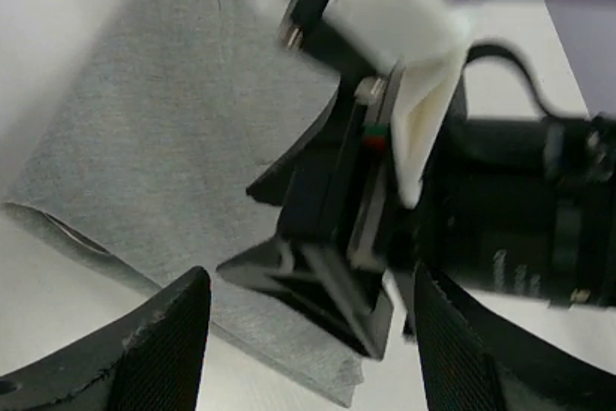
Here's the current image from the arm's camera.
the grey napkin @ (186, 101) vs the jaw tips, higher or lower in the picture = higher
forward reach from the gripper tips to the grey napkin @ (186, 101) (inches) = 7.7
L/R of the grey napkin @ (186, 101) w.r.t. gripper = left
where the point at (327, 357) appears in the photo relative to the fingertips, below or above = below
